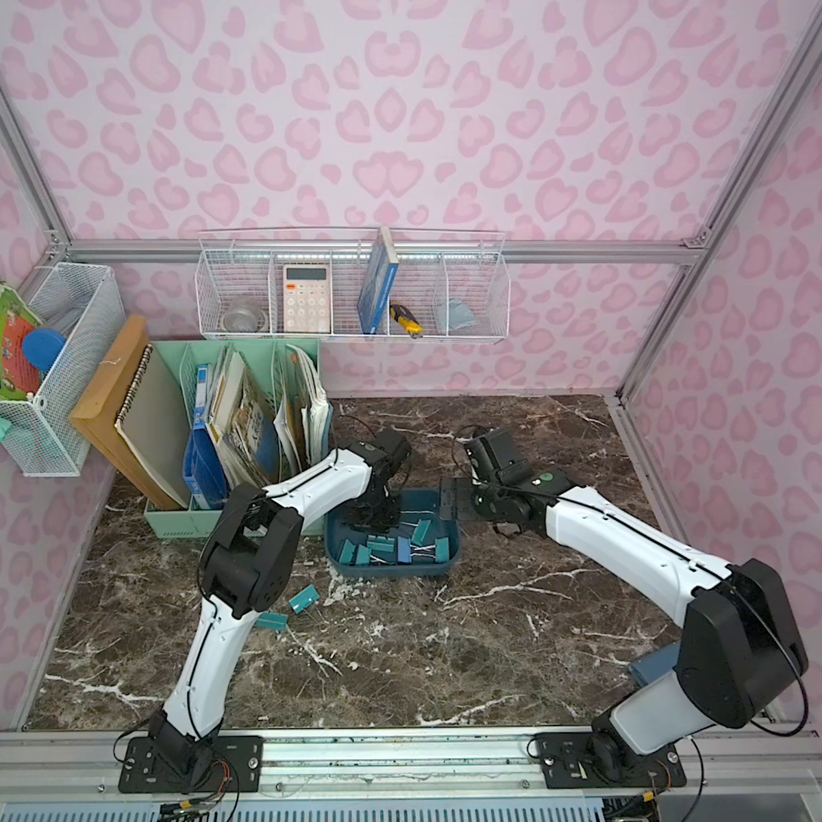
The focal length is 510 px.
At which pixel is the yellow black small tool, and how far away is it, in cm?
(410, 325), 94.3 cm
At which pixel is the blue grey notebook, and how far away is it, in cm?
(665, 660), 82.8 cm
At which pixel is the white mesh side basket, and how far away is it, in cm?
(49, 427), 73.2 cm
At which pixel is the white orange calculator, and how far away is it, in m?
(307, 288), 0.955 m
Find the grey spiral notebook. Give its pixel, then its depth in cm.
(153, 418), 83.9 cm
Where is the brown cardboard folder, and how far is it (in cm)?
(96, 416), 75.0 cm
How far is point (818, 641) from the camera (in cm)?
77.1
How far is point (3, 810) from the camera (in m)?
0.720
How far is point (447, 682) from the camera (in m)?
0.824
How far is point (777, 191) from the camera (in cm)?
83.1
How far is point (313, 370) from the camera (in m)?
0.908
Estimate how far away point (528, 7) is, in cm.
72.5
